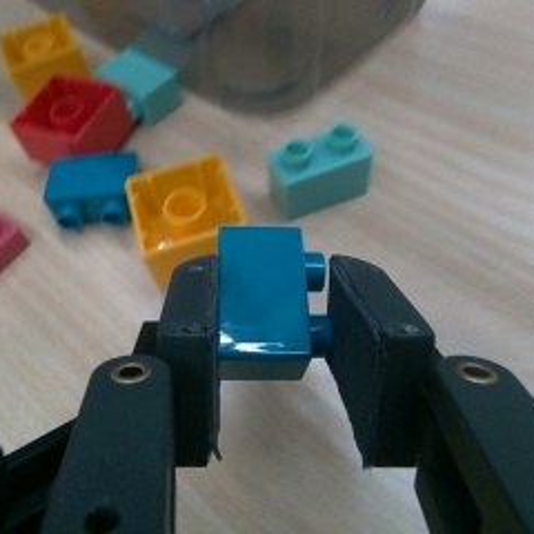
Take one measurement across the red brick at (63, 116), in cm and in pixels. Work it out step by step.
Physical size: about 4.2 cm
Endpoints: (11, 128), (125, 104)
Apparent size = sqrt((125 - 11)^2 + (128 - 104)^2) = 116 px
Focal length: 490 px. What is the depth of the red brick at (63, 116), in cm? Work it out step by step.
Distance from the camera = focal length * physical size / apparent size = 490 * 4.2 / 116 = 17.7 cm
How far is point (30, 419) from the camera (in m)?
0.138
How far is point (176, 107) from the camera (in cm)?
20.6
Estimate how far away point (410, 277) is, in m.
0.149
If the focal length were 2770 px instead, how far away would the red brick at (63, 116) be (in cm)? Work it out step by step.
Distance from the camera = focal length * physical size / apparent size = 2770 * 4.2 / 116 = 100.3 cm
